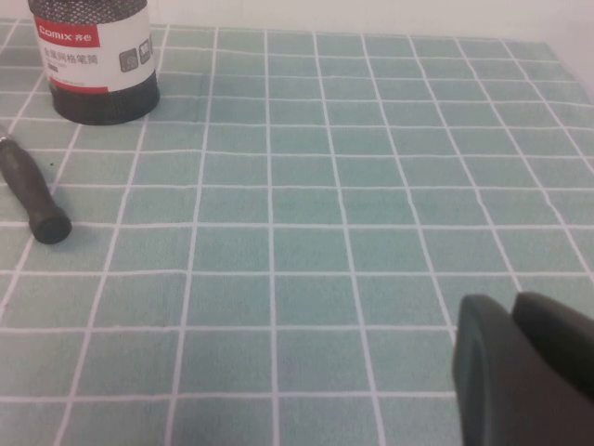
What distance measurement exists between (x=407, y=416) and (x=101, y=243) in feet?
0.675

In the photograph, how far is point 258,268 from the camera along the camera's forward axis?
13.62 inches

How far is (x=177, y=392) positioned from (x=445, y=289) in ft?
0.576

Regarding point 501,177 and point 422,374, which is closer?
point 422,374

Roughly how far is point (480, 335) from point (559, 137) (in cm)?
48.0

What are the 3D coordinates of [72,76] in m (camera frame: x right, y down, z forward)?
(-0.162, -0.114, 0.422)

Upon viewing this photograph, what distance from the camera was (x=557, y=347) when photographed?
9.2cm

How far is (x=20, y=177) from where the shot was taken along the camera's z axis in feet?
1.177

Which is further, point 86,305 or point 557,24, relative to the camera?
point 557,24

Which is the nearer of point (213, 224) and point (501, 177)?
point (213, 224)

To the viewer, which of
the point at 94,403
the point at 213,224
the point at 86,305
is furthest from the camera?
the point at 213,224

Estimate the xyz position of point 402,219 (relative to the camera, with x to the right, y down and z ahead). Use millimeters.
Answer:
(81, -6, 398)

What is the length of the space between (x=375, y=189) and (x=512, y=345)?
33.5 cm

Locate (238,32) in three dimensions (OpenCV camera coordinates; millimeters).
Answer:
(-55, -216, 617)

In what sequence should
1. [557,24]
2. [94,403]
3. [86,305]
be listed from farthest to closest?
[557,24] > [86,305] > [94,403]

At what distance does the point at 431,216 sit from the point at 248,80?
9.32 inches

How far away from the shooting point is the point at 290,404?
27.9 cm

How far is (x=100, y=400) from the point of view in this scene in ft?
0.884

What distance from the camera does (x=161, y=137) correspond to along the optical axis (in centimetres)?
44.6

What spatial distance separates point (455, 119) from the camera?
1.690ft

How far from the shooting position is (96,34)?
1.326ft

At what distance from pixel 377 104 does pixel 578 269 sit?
23.1 cm

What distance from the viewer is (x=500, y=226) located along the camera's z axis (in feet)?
1.332
